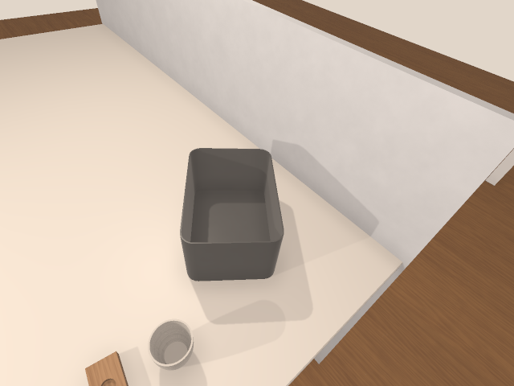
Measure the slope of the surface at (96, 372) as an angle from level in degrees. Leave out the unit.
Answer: 0
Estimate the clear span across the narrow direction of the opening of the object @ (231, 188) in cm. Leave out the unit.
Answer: 17.1
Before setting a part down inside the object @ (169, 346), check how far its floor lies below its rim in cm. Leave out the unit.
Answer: 6.4
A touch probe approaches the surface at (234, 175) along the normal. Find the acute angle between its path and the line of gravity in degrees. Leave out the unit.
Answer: 90
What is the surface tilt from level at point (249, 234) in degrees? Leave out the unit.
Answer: 0
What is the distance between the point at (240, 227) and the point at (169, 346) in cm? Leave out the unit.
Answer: 27.1
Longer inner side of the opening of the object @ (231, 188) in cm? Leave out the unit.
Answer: 24.0
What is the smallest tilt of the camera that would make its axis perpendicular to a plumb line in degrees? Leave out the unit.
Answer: 47
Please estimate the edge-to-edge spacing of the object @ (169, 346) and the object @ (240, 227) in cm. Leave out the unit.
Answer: 9.7
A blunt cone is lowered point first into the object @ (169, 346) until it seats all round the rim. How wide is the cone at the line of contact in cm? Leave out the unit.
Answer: 5.9
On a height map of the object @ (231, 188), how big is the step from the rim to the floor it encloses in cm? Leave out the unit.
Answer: 12.7
